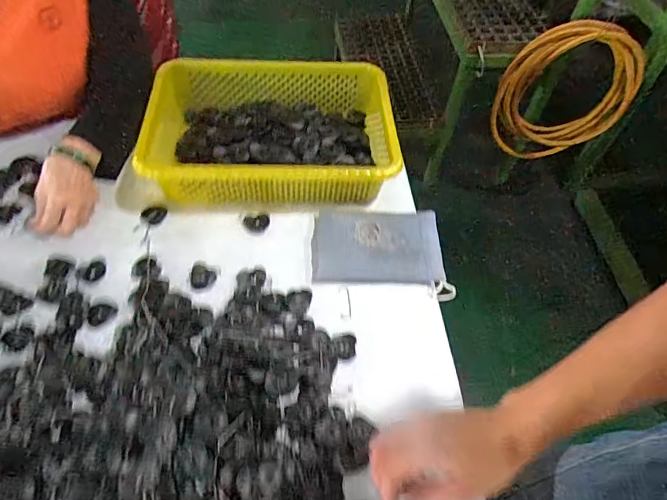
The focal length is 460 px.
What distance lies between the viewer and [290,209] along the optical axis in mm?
662

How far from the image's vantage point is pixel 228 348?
520mm

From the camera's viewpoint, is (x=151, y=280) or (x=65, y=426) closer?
(x=65, y=426)

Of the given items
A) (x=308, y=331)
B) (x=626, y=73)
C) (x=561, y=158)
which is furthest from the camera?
(x=561, y=158)

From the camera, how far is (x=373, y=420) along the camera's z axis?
49.6cm

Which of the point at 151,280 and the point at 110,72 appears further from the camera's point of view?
the point at 110,72

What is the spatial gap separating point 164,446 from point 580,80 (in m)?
1.306

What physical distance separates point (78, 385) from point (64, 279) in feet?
0.482

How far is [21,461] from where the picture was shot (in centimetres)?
43.0

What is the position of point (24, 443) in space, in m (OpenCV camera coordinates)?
(-0.298, 0.186, 0.440)

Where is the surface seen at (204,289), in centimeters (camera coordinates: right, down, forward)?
(-16.2, 5.0, 57.3)

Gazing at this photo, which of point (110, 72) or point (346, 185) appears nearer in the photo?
point (346, 185)

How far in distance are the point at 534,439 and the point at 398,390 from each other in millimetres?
196

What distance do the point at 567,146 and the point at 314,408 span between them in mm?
1228

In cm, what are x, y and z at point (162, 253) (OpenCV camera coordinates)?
(-22.5, 0.5, 60.2)

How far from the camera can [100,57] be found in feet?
2.467

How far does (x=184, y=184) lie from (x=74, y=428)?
0.310 meters

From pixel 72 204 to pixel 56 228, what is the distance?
4.5 cm

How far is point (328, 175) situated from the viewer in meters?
0.595

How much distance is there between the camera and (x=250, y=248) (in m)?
0.624

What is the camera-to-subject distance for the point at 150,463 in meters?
0.431

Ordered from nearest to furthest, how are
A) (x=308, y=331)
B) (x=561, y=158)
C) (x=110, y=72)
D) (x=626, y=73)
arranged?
(x=308, y=331) → (x=110, y=72) → (x=626, y=73) → (x=561, y=158)

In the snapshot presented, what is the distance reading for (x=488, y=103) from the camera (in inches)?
51.88
